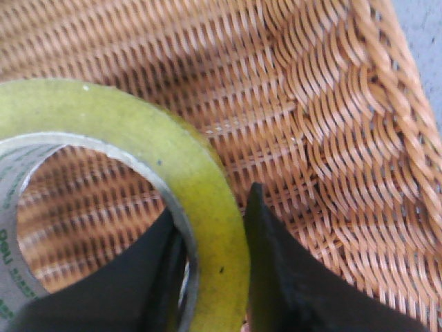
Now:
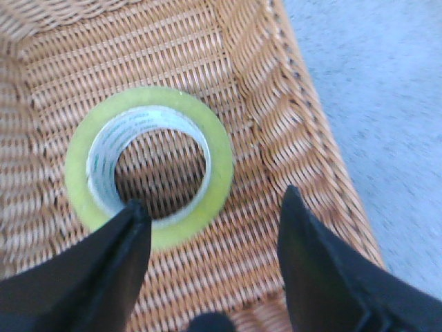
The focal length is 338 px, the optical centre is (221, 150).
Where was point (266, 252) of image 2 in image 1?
hidden
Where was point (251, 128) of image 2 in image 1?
[292, 113]
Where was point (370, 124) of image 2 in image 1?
out of view
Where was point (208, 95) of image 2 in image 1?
[229, 63]
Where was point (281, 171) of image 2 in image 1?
[339, 181]
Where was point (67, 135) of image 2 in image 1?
hidden
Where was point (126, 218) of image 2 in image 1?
on the gripper
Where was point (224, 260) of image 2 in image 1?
hidden
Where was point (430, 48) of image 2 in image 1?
out of view
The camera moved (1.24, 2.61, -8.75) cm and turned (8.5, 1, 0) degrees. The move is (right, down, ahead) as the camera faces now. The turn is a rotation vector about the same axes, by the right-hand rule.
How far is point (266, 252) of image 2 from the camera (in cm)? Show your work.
In image 1: hidden, so can't triangulate
Depth ≈ 26.5 cm
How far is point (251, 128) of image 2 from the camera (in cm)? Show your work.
In image 1: (292, 113)
Lens distortion: small
Without the rotation = (292, 113) rotated by (-8.5, -1, 0) degrees = (286, 163)
Parallax in x = 286 − 251 = 35 px
Pixels from centre = 286 − 221 = 65 px
Depth = (focal length × move right − pixels from centre × move ahead) / parallax = (338 × 1.24 − 65 × (-8.75)) / 35 = (419.12 − (-568.75)) / 35 = 987.87 / 35 = 28.2 cm
